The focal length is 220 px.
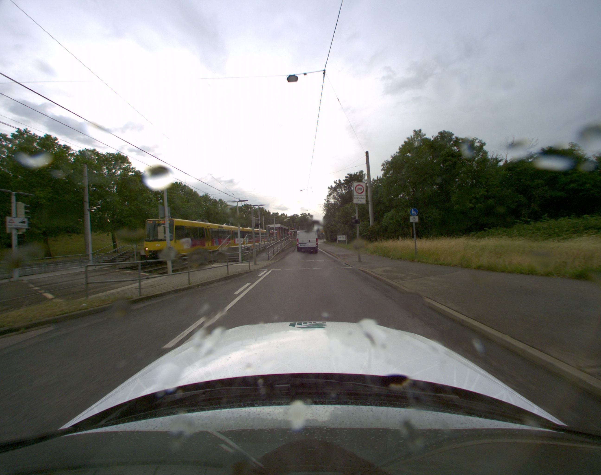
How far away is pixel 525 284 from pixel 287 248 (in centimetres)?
2373

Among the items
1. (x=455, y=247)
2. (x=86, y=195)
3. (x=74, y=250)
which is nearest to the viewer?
(x=455, y=247)

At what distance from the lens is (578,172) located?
695 inches

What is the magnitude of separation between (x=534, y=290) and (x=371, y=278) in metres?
3.96

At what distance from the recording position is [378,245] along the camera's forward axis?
1692cm

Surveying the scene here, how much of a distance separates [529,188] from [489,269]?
722 inches

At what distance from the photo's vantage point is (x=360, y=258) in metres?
13.8

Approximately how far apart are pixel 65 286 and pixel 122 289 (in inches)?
132

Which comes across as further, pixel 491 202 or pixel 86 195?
pixel 86 195

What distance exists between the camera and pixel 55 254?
37166 mm

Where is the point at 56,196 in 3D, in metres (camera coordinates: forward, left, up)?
(26.60, 29.35, 4.66)

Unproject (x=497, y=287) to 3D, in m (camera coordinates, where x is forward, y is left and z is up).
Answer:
(5.47, -4.68, -1.23)

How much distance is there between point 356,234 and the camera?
100 feet

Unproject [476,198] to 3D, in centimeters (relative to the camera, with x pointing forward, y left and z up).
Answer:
(2189, -1672, 362)

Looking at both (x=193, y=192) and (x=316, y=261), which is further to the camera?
(x=193, y=192)

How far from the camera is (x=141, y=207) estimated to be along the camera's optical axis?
38802 mm

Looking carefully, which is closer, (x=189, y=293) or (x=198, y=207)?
(x=189, y=293)

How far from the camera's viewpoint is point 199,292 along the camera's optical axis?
6.27m

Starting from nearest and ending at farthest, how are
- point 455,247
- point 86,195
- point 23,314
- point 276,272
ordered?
point 23,314 < point 276,272 < point 455,247 < point 86,195

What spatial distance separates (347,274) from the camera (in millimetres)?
8840

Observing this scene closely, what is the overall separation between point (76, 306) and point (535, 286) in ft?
34.6

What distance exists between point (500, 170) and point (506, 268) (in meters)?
17.4

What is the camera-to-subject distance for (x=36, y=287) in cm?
839
